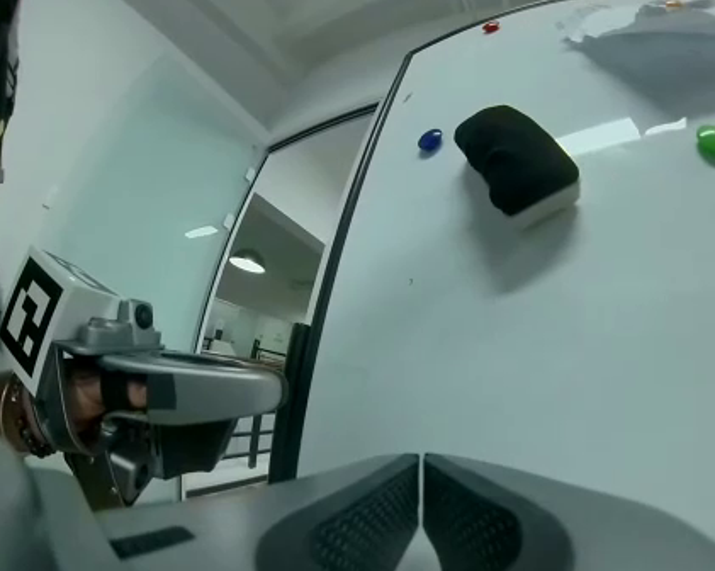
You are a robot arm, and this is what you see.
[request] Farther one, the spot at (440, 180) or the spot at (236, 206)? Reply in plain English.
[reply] The spot at (236, 206) is the farther one.
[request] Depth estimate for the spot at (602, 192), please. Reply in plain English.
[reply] About 12.7 cm from the camera.
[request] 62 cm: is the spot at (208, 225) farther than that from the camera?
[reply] yes
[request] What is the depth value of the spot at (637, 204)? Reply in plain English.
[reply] About 10.5 cm from the camera.
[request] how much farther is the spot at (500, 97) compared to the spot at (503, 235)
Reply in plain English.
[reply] It's 8.3 cm deeper.
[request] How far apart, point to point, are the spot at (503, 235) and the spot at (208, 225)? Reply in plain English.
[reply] Straight line: 158.9 cm.
